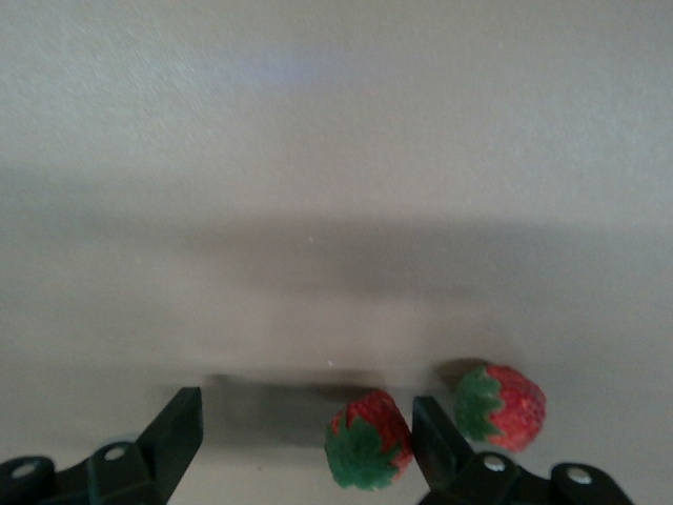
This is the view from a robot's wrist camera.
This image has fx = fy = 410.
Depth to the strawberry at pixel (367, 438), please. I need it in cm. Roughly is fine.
About 14 centimetres from the camera.
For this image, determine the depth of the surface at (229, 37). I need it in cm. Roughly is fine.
The surface at (229, 37) sits about 14 centimetres away.
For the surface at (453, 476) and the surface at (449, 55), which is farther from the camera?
It's the surface at (449, 55).
